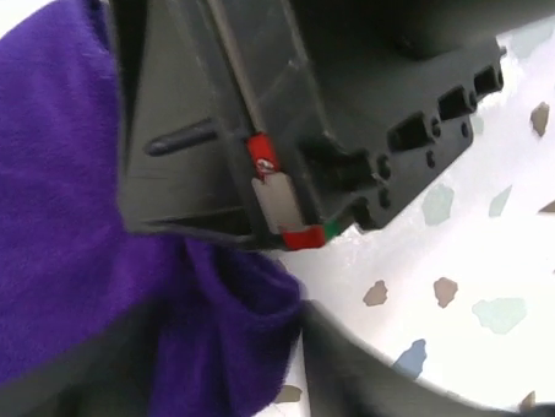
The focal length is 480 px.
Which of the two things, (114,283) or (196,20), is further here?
(114,283)

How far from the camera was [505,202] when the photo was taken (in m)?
0.166

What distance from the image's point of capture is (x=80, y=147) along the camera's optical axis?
0.140m

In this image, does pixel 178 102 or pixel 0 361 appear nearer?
pixel 178 102

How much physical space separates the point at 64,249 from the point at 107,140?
3.8 cm

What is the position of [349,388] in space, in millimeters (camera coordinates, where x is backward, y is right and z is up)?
(-80, 12, -30)

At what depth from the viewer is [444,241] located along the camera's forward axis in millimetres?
168

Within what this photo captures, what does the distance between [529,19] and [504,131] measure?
10.2cm

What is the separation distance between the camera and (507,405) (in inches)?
7.11

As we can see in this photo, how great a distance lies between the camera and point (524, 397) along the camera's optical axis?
0.180 meters

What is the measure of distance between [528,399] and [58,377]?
17.1cm

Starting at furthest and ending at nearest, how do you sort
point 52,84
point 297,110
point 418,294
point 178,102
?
point 418,294 > point 52,84 > point 178,102 > point 297,110

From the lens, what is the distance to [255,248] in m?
0.091

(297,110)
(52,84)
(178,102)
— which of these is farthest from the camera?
(52,84)

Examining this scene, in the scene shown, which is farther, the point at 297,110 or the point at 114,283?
the point at 114,283

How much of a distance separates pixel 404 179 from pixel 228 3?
41 mm

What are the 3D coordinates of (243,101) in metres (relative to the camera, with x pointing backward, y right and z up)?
(-0.070, -0.005, 0.016)

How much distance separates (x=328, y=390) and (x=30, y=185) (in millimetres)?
109

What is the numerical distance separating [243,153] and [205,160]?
41 millimetres

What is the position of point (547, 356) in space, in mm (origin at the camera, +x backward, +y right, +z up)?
(-177, 99, -55)

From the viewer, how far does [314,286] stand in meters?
0.169

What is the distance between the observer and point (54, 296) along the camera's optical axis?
15.0cm

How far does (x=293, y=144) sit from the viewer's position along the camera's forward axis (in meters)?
0.064
